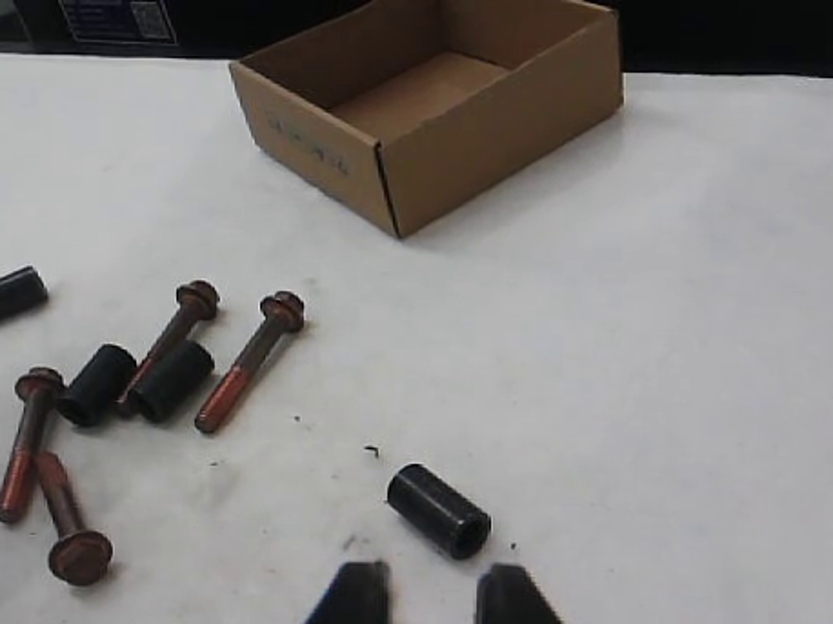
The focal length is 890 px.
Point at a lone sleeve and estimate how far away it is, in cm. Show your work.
Pixel: (441, 510)
Endpoints: (394, 475), (480, 547)
Apparent size = √((480 − 394)² + (547 − 475)²) = 112 px
Real size ≈ 3.8 cm
Depth = focal length × real size ÷ apparent size = 890 × 3.8 ÷ 112 = 30.2 cm
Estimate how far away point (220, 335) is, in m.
0.40
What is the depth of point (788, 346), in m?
0.33
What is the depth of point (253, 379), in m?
0.37
